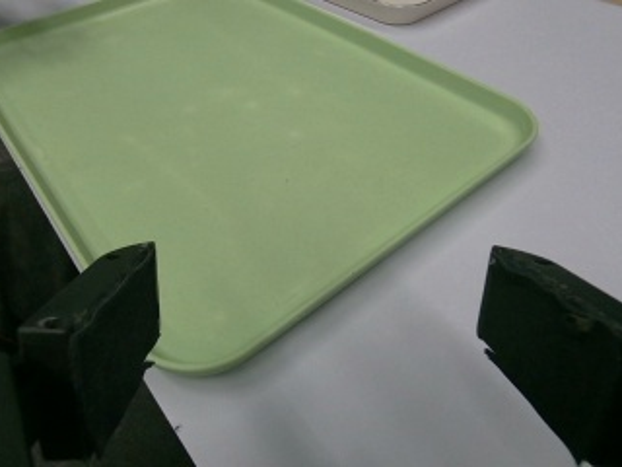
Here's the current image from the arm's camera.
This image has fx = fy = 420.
The spot at pixel (315, 395) and the spot at pixel (405, 131): which of them is farther from the lens?
Answer: spot at pixel (405, 131)
The spot at pixel (539, 320) and the spot at pixel (296, 63): which of them is farther from the lens?
Answer: spot at pixel (296, 63)
The spot at pixel (479, 438) and the spot at pixel (306, 59): which of them is farther from the lens?
Answer: spot at pixel (306, 59)
In this picture, how far from the camera is the spot at pixel (28, 220) (centimetres)?
Answer: 30.8
